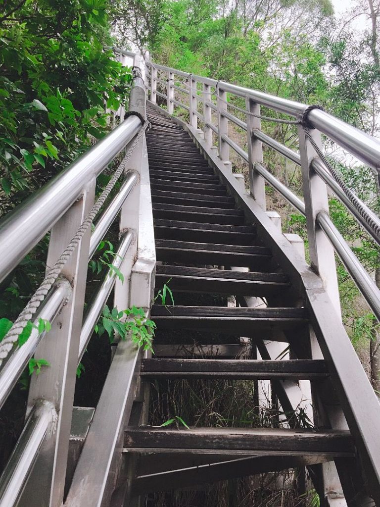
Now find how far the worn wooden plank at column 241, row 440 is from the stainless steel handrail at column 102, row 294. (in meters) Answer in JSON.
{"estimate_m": 0.69}

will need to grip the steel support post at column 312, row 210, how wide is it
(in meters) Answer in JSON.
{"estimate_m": 0.11}

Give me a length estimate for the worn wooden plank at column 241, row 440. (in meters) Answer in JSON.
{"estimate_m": 0.78}

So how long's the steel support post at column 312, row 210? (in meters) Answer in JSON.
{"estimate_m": 0.99}

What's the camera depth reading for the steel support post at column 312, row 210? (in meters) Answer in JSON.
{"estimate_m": 2.19}

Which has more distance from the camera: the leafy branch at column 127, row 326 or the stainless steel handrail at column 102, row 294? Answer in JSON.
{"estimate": "leafy branch"}

